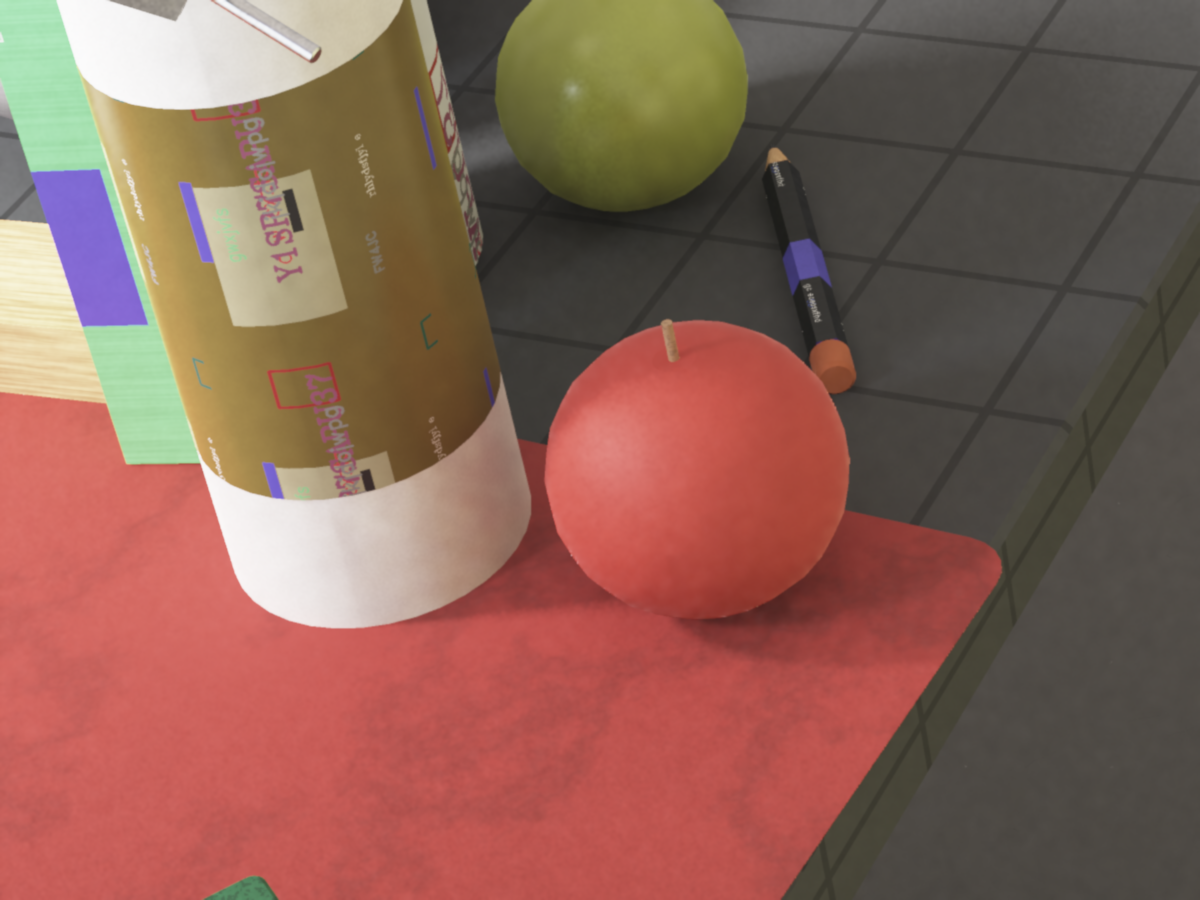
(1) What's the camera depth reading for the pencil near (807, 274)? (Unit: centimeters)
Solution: 94.8 cm
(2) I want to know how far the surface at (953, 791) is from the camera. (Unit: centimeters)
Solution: 202.8 cm
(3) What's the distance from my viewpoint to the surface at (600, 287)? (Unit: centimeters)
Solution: 97.7 cm
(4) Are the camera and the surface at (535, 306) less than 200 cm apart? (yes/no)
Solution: Yes
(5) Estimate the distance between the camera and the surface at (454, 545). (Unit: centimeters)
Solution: 87.6 cm
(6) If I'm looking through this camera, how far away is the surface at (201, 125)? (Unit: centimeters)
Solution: 79.5 cm
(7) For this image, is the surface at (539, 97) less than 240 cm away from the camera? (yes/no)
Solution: Yes
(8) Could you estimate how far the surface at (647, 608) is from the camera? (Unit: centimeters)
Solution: 84.4 cm
